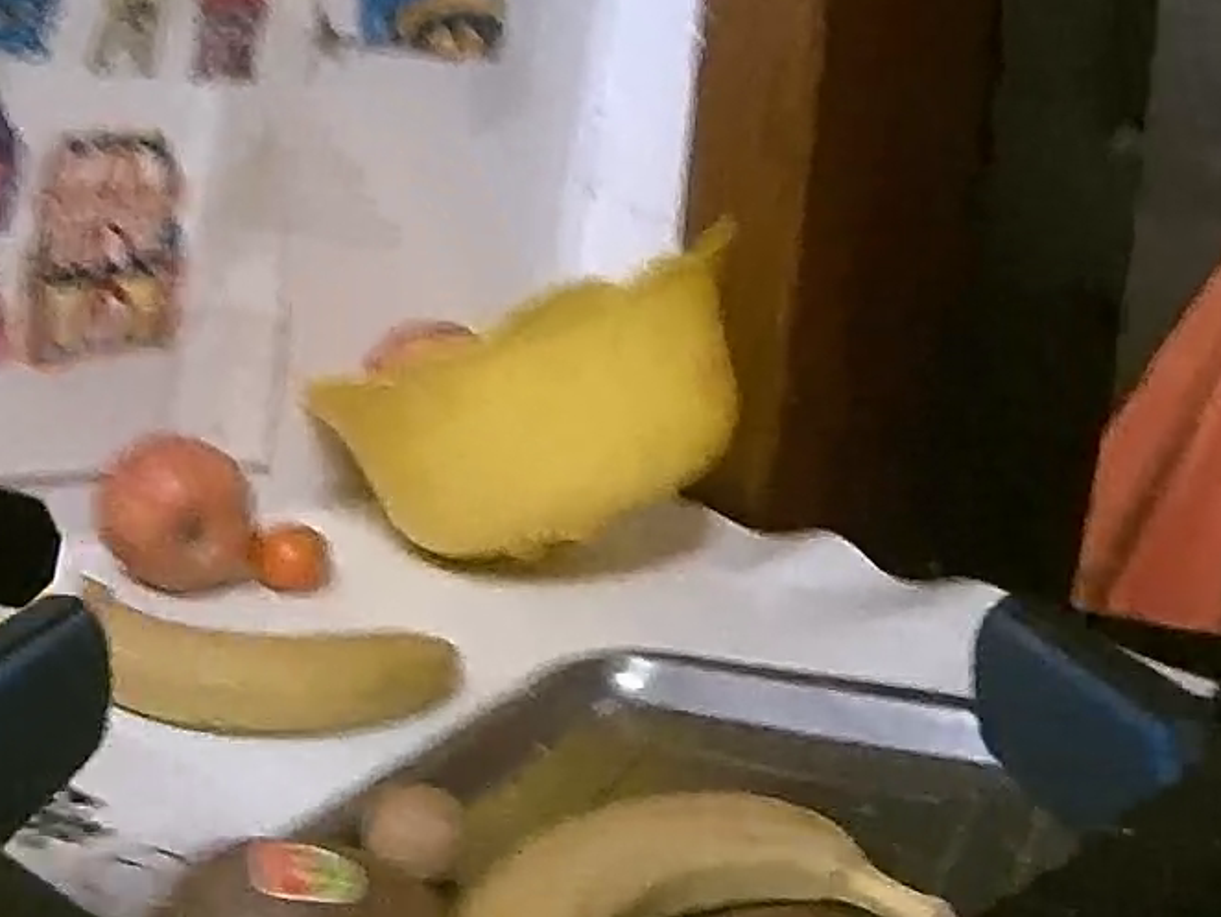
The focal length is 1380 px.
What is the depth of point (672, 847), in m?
0.335
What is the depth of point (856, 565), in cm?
66.5
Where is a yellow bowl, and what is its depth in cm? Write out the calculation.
Position in the image: (500, 451)
Opposite edges: (373, 491), (727, 354)
Span in pixels = √((727 - 373)² + (491 - 354)²) = 380 px
Real span ≈ 16.7 cm
Depth = focal length · real span / span in pixels = 1380 · 16.7 / 380 = 60.6 cm
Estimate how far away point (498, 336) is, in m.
0.548
